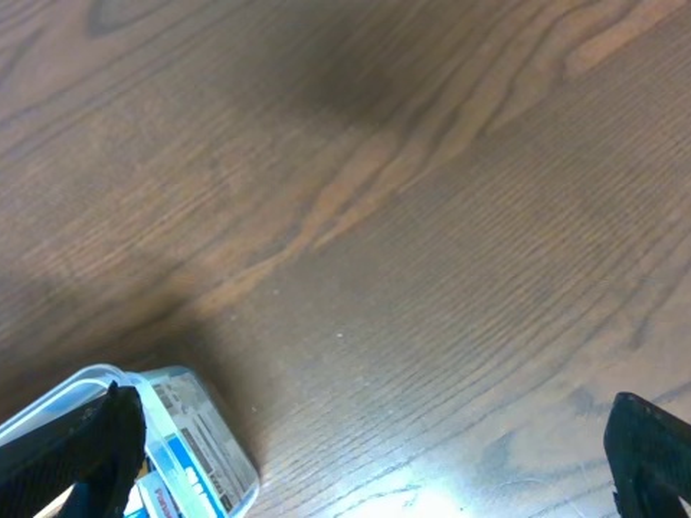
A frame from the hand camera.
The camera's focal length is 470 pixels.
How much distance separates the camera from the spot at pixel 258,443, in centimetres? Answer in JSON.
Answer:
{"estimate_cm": 33.9}
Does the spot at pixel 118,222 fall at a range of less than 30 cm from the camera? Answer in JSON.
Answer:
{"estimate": false}
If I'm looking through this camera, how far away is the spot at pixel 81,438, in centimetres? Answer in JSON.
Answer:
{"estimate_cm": 7.9}
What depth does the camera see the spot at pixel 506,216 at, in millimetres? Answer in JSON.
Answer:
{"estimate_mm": 323}
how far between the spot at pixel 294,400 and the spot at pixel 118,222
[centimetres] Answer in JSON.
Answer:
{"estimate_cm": 19.4}
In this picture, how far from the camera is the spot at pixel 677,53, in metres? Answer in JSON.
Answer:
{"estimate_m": 0.313}
